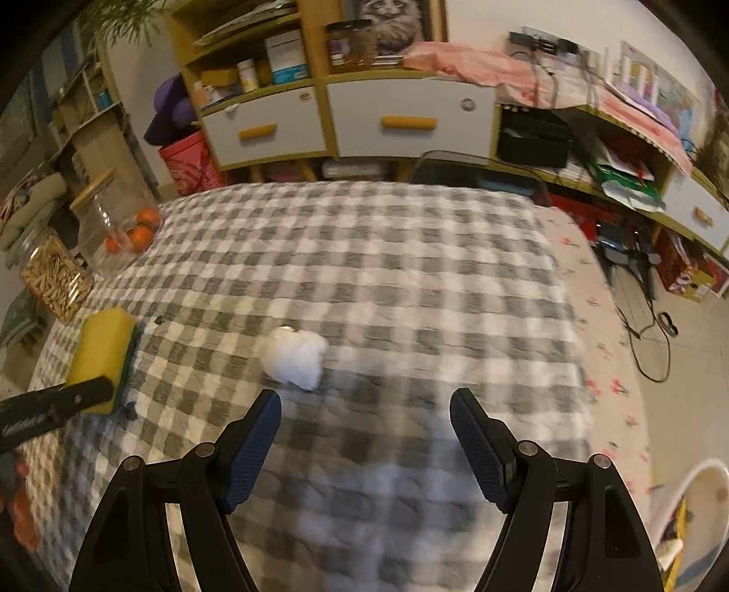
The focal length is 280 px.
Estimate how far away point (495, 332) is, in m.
0.164
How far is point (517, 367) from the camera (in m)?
0.149
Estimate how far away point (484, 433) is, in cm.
7.9
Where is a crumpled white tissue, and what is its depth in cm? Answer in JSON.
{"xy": [294, 358], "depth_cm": 15.1}
